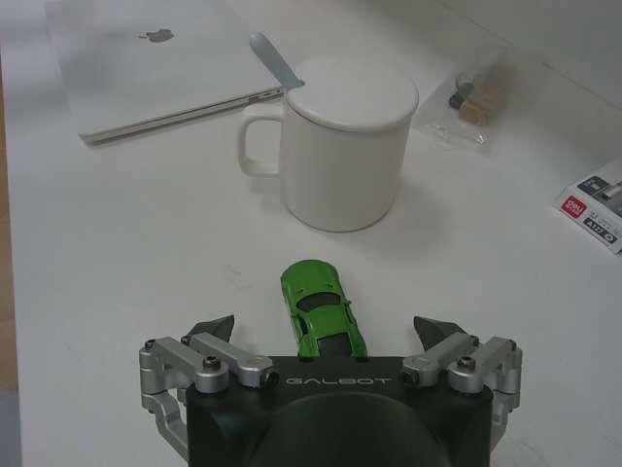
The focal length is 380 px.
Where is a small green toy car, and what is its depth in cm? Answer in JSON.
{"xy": [323, 307], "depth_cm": 22.3}
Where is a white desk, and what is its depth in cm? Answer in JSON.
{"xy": [147, 253], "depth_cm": 27.2}
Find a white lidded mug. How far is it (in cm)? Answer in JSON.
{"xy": [340, 157], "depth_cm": 23.6}
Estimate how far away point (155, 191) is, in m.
0.309
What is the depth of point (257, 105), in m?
0.255
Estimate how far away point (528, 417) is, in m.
0.212
